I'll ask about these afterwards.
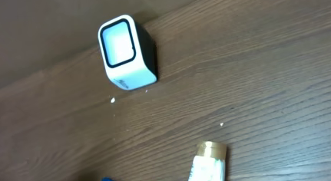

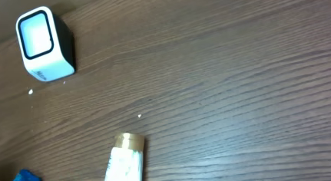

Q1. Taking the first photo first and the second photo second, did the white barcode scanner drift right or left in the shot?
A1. left

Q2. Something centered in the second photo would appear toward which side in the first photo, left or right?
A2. right

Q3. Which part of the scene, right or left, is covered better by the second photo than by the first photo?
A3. right

